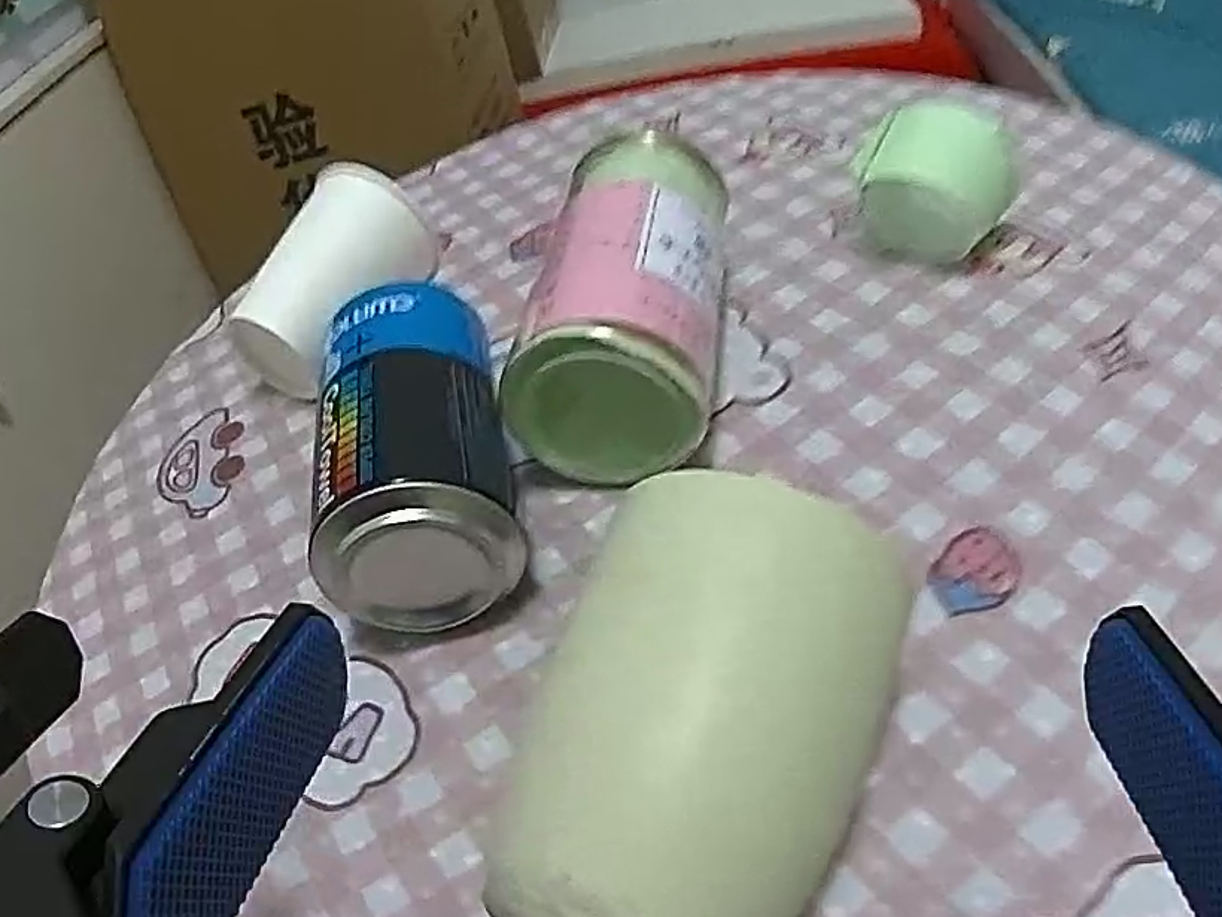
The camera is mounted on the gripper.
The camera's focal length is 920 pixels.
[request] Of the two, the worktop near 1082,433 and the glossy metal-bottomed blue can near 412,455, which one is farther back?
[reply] worktop
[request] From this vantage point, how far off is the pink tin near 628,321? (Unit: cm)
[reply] 28
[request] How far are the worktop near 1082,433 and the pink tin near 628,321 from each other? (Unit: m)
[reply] 0.16
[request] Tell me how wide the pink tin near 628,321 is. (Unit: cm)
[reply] 7
